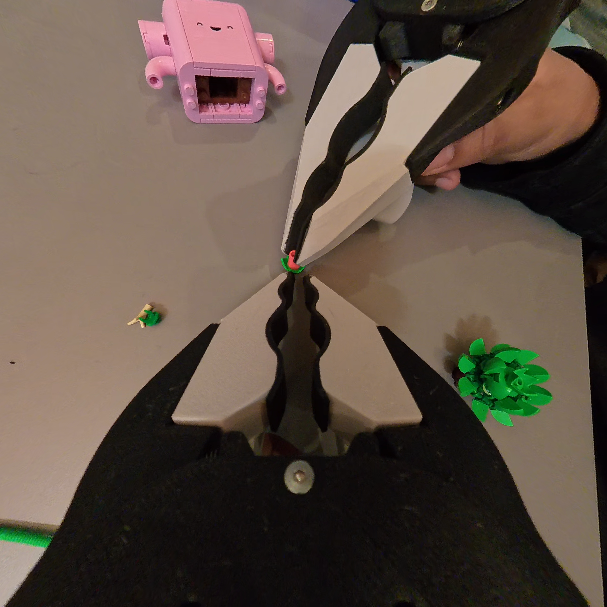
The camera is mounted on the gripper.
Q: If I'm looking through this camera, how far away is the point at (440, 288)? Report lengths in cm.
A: 18.3cm.
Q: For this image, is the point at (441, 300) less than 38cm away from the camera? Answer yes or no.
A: Yes.
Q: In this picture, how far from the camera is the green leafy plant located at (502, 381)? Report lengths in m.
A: 0.140m.
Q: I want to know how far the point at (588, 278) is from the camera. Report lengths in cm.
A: 27.1cm.
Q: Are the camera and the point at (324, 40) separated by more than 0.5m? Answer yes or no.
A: No.
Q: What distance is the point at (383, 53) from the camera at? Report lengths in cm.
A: 12.0cm.
